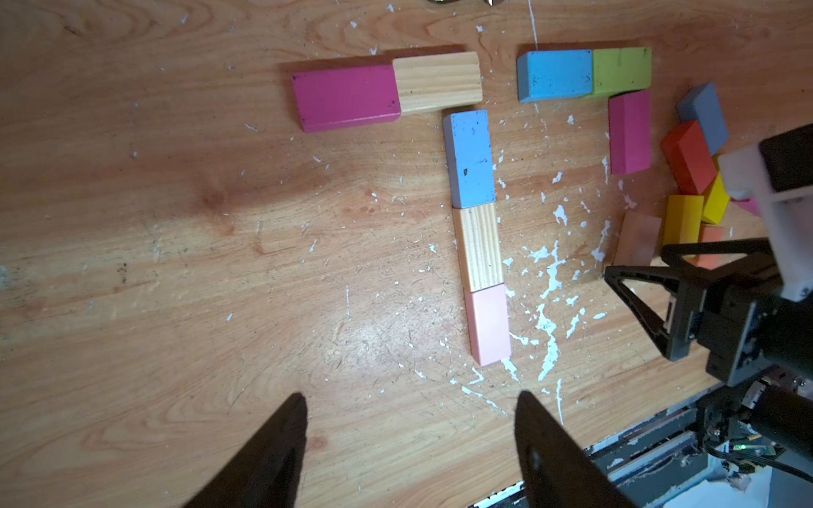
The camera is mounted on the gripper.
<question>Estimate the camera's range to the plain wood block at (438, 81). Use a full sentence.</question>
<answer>Looking through the camera, the plain wood block at (438, 81) is about 0.184 metres away.</answer>
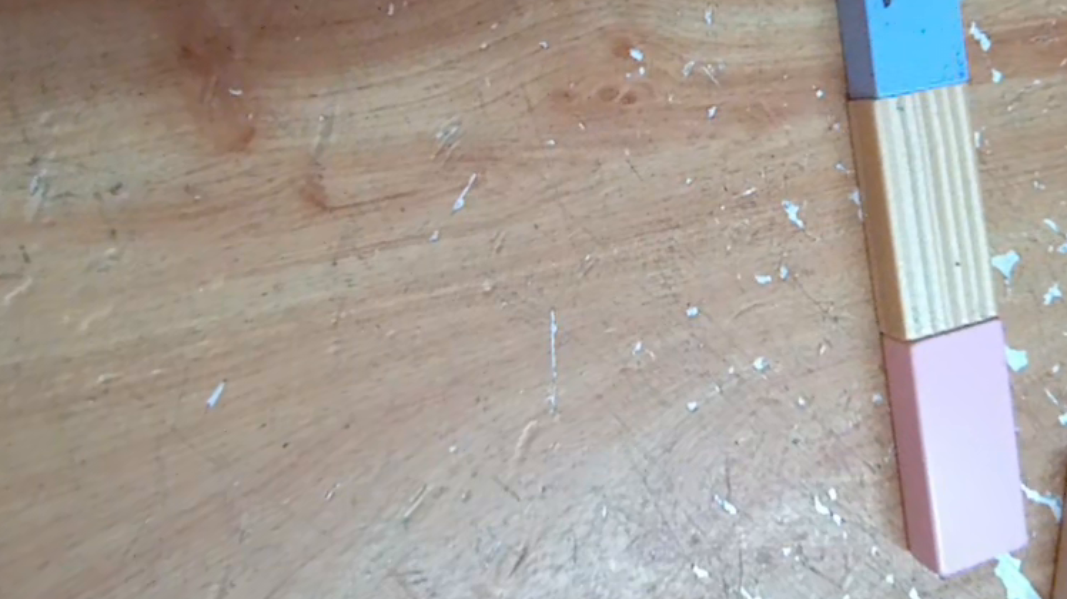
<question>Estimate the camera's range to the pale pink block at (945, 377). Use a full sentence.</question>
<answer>Looking through the camera, the pale pink block at (945, 377) is about 0.252 metres away.</answer>
